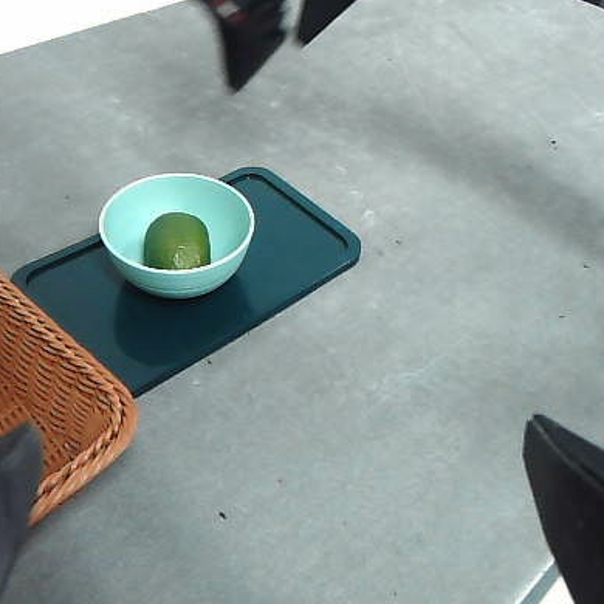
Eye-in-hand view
How wide does the hand have to open to take the olive-green avocado at <175, 240> (centimetres)? Roughly is fine. Just the number.
5
How far is the teal bowl at <138, 216> from the dark tray at <290, 256> (centimetres)? Roughly is fine. Just the number.
13
